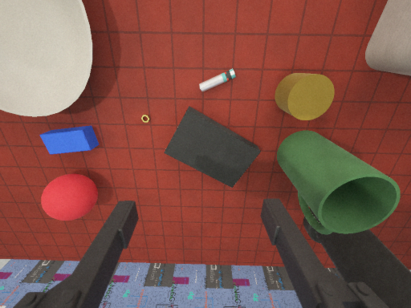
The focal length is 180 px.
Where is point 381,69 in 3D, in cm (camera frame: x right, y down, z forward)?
(20.3, -9.7, 21.1)

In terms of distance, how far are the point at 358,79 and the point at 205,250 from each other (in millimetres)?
366

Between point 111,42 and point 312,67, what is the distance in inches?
9.46

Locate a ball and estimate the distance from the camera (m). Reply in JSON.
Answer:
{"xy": [69, 196], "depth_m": 0.242}

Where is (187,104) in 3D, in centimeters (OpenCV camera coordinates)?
(-2.4, -6.5, 24.2)

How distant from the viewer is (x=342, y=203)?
20.9 cm

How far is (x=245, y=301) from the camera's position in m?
0.456

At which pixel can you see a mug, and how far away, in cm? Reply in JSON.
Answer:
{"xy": [327, 173], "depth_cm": 17.1}

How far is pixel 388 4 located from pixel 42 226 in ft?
1.958

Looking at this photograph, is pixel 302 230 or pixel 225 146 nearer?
pixel 225 146

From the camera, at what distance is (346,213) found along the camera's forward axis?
0.647ft

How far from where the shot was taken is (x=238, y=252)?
0.365m

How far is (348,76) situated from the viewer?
0.224m

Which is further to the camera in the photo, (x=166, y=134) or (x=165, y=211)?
(x=165, y=211)

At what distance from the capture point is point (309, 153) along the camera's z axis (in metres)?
0.206

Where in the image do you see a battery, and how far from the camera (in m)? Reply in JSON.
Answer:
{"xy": [217, 80], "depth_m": 0.219}

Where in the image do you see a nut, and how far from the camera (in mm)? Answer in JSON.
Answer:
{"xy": [147, 116], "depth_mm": 245}

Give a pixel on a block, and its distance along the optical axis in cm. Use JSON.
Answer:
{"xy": [70, 139], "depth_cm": 24.3}

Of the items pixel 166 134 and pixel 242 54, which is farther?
pixel 166 134

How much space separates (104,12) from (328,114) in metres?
0.297

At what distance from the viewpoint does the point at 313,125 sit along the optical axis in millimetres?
251

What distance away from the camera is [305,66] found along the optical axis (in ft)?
0.724

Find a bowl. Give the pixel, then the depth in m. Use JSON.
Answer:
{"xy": [42, 55], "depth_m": 0.217}
